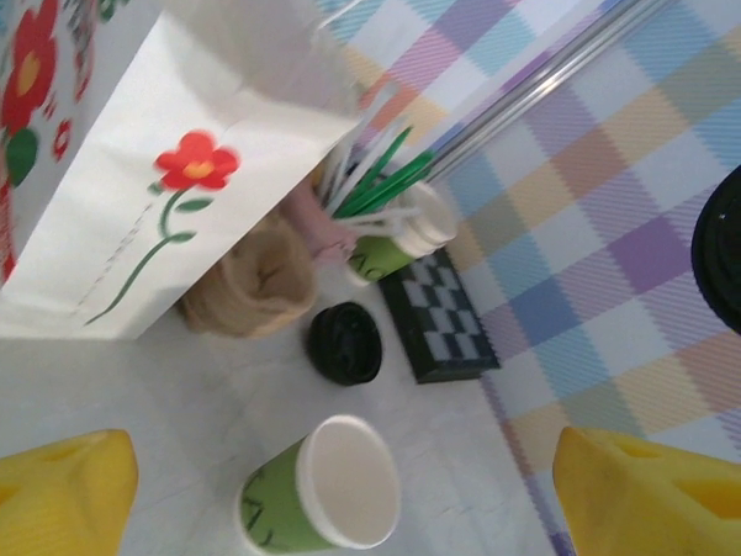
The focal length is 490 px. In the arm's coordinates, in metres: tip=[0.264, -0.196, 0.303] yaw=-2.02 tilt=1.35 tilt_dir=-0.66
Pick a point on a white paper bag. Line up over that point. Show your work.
White paper bag: at (147, 125)
Going straight down, the gripper lands: below the picture
Error right in the picture ≈ -0.056 m
Error up in the picture ≈ 0.152 m
Picture right, in the arm's axes = (cos(yaw), sin(yaw)) = (cos(-2.02), sin(-2.02)) = (-0.434, -0.901)
Picture up, in the arm's axes = (-sin(yaw), cos(yaw)) = (0.901, -0.434)
Move = error right × picture right + error up × picture up = -0.056 × (-0.434, -0.901) + 0.152 × (0.901, -0.434) = (0.161, -0.016) m
Goal = tip + move = (0.264, -0.196) + (0.161, -0.016) = (0.425, -0.212) m
Distance to move = √(0.161² + (-0.016)²) = 0.162 m
Lined up already (within 0.02 m)? 0.162 ≥ 0.02, so no
